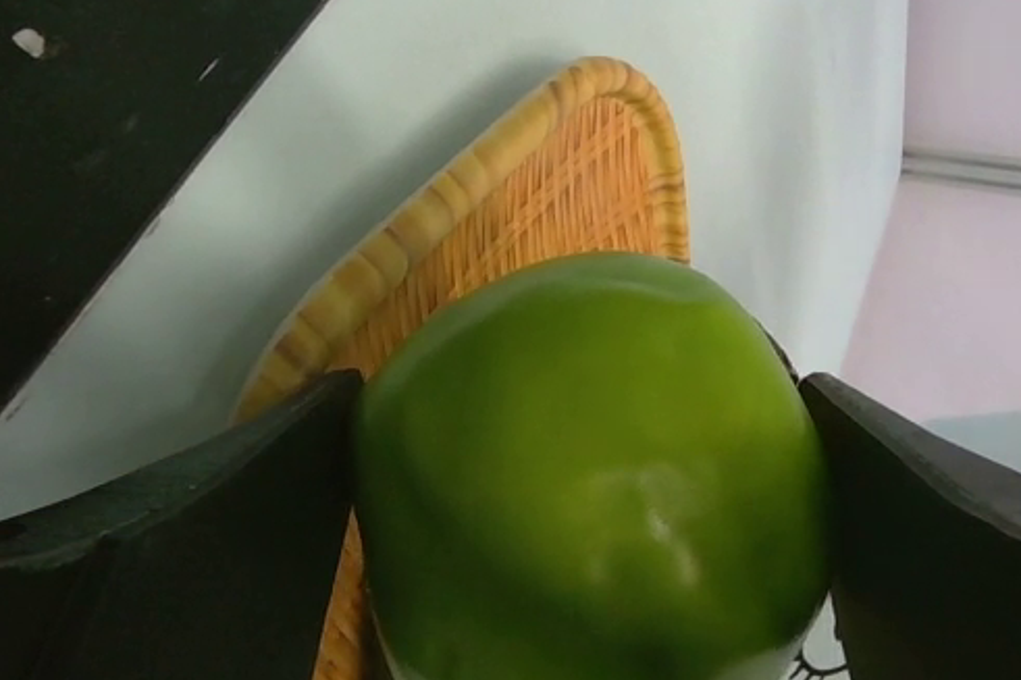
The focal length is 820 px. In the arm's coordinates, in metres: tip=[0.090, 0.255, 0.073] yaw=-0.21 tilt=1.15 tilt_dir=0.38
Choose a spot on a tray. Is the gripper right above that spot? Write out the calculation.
Tray: at (577, 173)
Spot straight below the gripper: (393, 343)
Gap right in the image ≈ 0.083 m
Gap up in the image ≈ 0.020 m
Image right, in the arm's axes = (cos(yaw), sin(yaw)) = (cos(-0.21), sin(-0.21)) = (0.978, -0.208)
Image up, in the arm's axes = (-sin(yaw), cos(yaw)) = (0.208, 0.978)
Move = gap right × image right + gap up × image up = 0.083 × (0.978, -0.208) + 0.020 × (0.208, 0.978) = (0.085, 0.002) m
Goal = tip + move = (0.090, 0.255) + (0.085, 0.002) = (0.175, 0.257) m
Distance to move = √(0.085² + 0.002²) = 0.085 m
Lined up (within 0.02 m)? 0.085 ≥ 0.02, so no
